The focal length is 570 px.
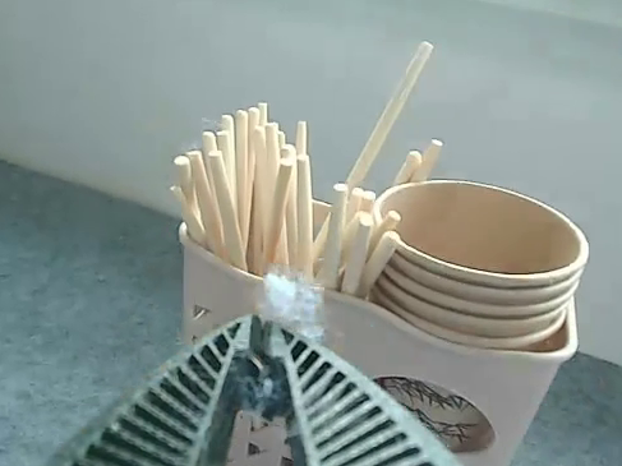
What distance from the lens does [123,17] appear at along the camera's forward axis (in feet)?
1.610

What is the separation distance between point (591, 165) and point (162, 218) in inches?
14.37

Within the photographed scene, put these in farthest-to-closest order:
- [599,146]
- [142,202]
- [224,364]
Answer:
[142,202]
[599,146]
[224,364]

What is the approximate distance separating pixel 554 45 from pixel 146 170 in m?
0.366

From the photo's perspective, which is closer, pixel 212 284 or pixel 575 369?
pixel 212 284

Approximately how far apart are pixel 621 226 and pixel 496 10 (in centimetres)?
17.3

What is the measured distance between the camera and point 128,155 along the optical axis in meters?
0.551

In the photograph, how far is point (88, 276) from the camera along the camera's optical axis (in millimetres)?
445

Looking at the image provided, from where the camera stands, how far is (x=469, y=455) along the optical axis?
211 mm

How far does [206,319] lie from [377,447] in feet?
0.477

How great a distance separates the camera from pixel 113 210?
546mm

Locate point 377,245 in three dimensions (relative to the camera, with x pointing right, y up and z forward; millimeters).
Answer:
(22, -4, 192)

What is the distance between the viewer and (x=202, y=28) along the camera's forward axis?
0.467 m

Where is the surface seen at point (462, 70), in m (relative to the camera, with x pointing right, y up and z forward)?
(0.106, 0.114, 0.405)

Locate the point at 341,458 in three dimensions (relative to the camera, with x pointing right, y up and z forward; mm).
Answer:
(5, -34, 87)

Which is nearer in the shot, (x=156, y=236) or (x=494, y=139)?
(x=494, y=139)

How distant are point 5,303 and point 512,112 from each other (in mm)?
379

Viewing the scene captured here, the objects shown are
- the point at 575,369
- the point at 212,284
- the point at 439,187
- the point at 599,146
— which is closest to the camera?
the point at 212,284

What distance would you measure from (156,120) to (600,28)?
36.0 centimetres

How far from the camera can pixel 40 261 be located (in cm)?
45.3

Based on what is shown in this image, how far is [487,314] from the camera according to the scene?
0.183m

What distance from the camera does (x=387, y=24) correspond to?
1.348 feet

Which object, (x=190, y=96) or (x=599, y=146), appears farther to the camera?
(x=190, y=96)
